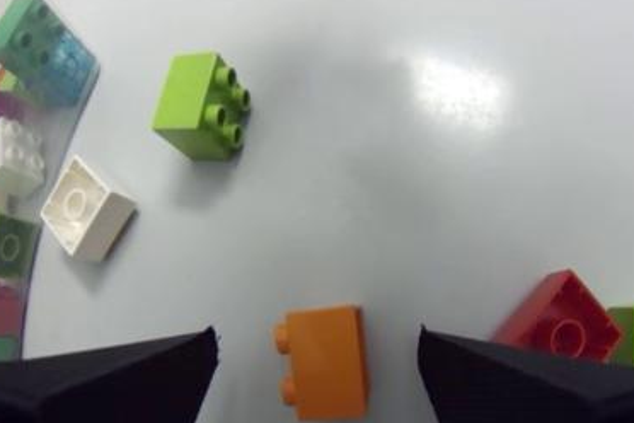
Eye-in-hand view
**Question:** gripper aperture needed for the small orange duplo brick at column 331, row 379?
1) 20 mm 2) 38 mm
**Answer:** 1

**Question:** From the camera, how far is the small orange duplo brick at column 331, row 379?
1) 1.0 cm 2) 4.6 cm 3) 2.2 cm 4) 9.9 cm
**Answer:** 4

